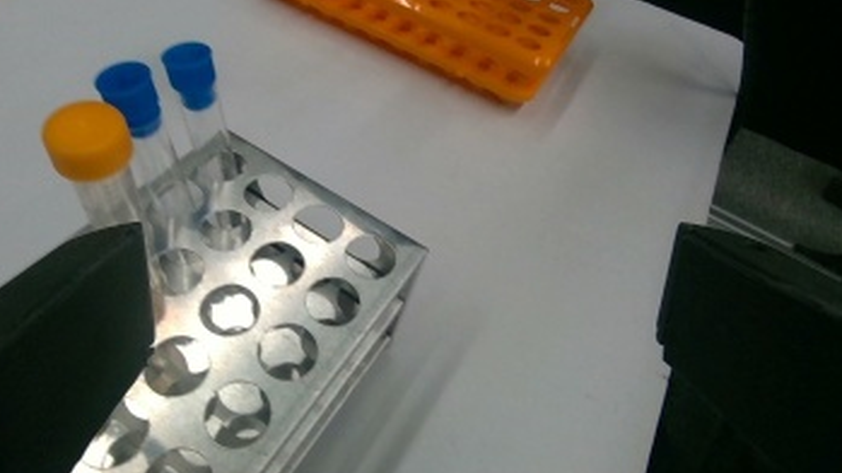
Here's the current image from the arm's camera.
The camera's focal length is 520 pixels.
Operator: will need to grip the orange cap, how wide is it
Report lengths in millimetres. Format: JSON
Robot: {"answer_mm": 19}
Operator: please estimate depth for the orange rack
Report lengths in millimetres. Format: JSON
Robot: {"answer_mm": 366}
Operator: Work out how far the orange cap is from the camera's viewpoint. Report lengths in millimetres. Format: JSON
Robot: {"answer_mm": 136}
